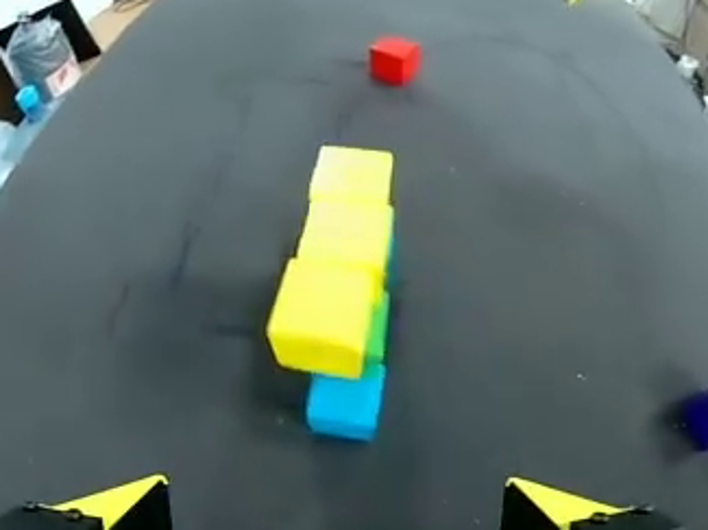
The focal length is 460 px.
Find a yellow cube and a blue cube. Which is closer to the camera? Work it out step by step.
Yellow cube: at (325, 302), depth ≈ 15.4 cm
Blue cube: at (345, 406), depth ≈ 19.8 cm
Compare the depths: 15.4 < 19.8
Answer: yellow cube
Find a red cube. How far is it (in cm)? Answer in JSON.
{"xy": [393, 57], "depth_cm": 32.5}
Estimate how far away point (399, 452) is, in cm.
21.7
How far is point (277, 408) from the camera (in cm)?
23.0
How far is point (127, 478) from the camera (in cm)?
21.2
